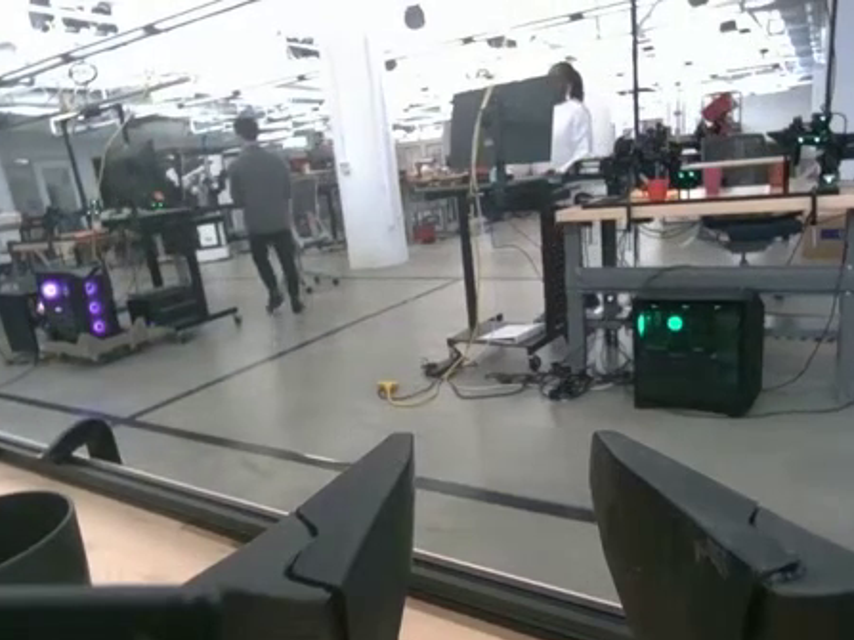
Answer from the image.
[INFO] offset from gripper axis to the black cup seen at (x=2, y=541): 21.5 cm to the left and 12.9 cm down.
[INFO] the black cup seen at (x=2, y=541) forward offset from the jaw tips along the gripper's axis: 13.9 cm.
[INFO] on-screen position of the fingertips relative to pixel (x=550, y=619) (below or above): Above.
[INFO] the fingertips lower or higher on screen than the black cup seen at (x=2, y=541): Higher.
